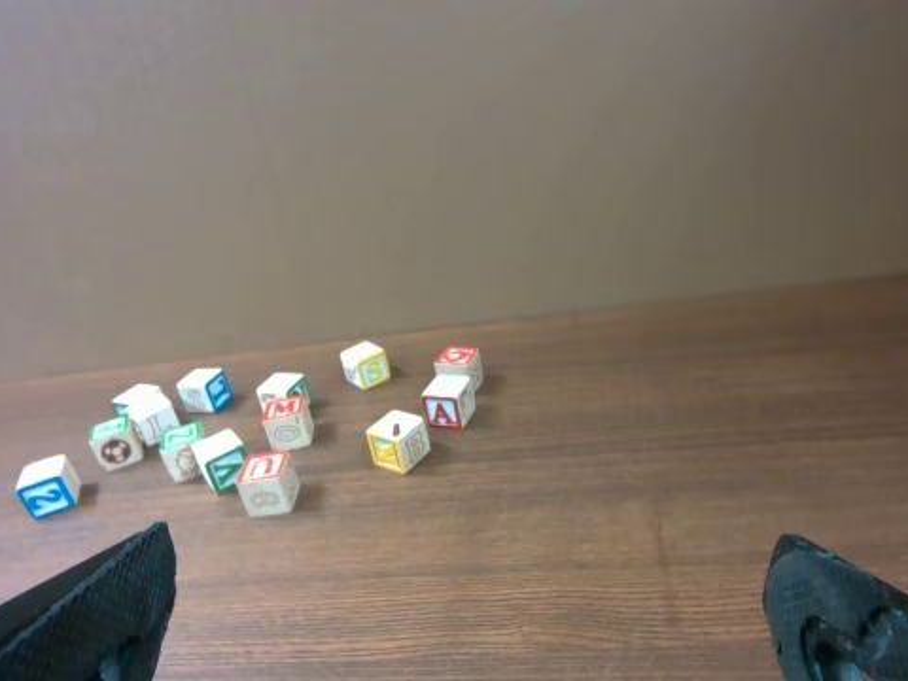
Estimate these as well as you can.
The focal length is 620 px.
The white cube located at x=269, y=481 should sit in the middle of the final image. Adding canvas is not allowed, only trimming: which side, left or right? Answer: Right
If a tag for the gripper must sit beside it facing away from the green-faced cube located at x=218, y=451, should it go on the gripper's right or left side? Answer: Right
